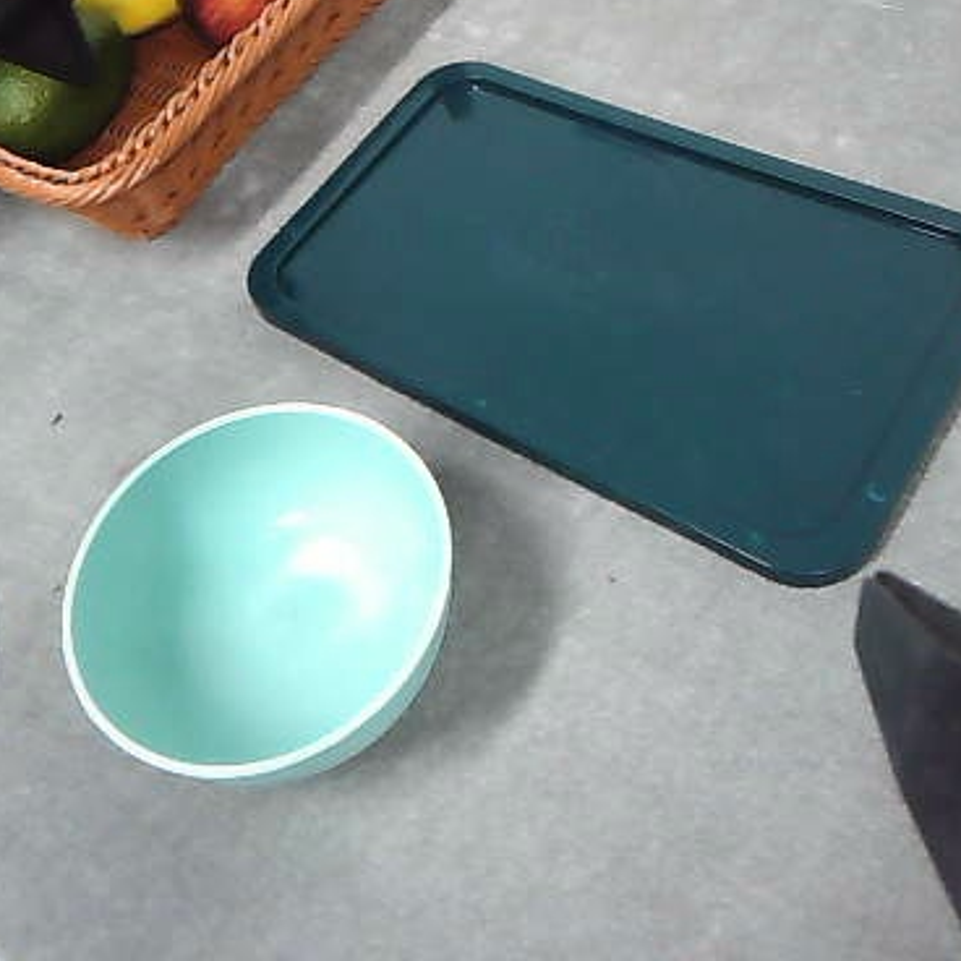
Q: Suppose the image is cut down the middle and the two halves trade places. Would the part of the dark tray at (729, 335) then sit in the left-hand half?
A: Yes
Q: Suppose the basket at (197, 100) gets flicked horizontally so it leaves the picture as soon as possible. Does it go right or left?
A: Left
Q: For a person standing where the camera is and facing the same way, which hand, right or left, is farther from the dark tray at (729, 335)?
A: Left
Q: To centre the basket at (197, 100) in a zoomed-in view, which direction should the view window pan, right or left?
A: Left
